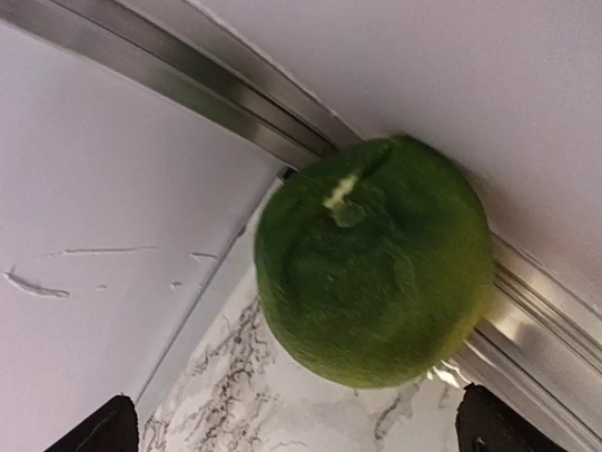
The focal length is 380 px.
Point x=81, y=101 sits 115mm from the camera.
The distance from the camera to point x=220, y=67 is 118mm.
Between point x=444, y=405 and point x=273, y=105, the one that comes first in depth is point x=444, y=405.
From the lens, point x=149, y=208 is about 160mm away.
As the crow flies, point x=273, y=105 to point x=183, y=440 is 176mm.
